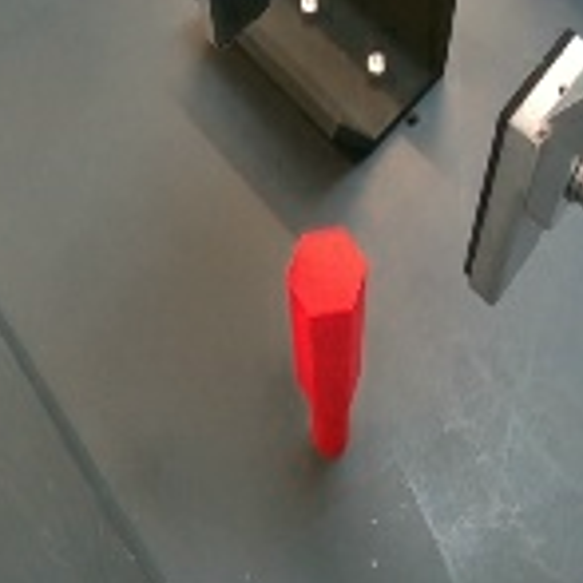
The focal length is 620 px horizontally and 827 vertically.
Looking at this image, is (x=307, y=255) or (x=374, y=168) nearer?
(x=307, y=255)

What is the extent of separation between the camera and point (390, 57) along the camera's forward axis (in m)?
0.326

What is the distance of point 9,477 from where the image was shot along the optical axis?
23.0 centimetres

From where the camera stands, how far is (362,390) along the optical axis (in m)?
0.265

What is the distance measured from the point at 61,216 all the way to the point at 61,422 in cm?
8.1

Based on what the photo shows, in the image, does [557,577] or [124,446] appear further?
[124,446]

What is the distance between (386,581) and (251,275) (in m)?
0.116

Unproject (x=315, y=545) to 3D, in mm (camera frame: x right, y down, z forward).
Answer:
(10, 73, 243)

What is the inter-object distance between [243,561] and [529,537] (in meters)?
0.110

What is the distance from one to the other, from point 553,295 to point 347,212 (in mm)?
100

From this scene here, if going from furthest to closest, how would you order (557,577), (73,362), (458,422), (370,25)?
(370,25) > (73,362) > (458,422) > (557,577)

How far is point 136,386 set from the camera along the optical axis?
0.272 meters

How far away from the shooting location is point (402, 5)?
0.315 meters

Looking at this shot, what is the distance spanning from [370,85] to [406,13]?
3.4 cm

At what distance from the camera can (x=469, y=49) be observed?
334 mm

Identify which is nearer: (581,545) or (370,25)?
(581,545)

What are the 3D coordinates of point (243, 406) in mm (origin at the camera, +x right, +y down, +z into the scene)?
(-20, 36, 266)

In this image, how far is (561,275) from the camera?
0.279 m

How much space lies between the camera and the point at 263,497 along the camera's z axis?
0.822ft

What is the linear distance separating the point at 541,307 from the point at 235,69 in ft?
0.605

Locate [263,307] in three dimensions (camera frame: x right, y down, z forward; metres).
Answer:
(-0.012, 0.005, 0.282)

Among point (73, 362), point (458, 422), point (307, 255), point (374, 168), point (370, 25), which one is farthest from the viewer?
point (370, 25)

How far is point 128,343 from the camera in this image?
0.280m
